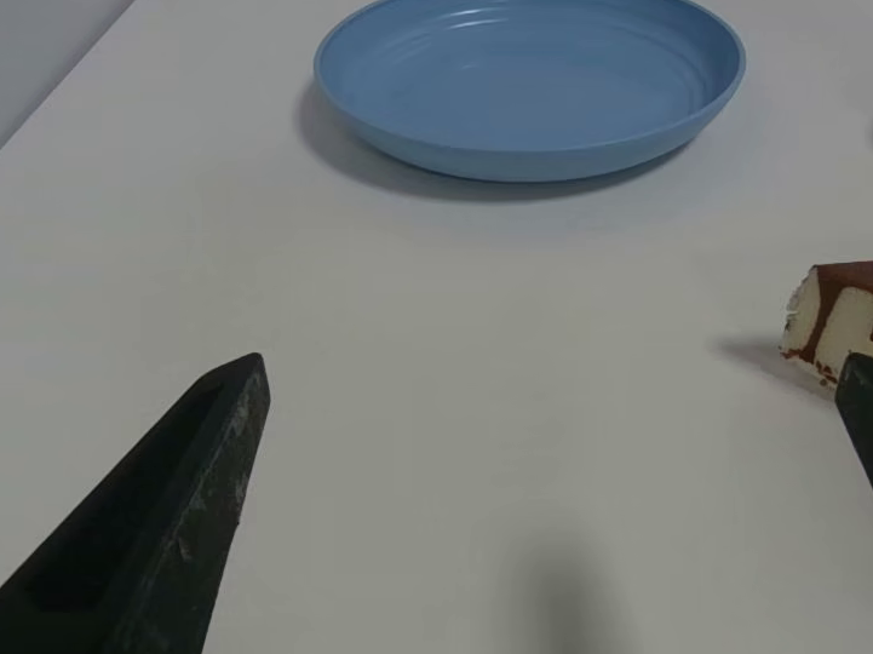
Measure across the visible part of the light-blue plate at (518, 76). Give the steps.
Real span ≈ 19.4 cm
Edge pixels: (316, 76), (741, 76)
Span in the image = 741 - 316 = 425 px
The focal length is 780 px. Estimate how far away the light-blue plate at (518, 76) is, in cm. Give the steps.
Distance = focal length × real span / span in the image = 780 × 19.4 / 425 = 35.6 cm
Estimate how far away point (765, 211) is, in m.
0.309
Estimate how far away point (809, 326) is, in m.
0.228
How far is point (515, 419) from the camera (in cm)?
23.6
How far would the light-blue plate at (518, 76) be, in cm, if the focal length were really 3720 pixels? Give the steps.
Distance = focal length × real span / span in the image = 3720 × 19.4 / 425 = 169.8 cm
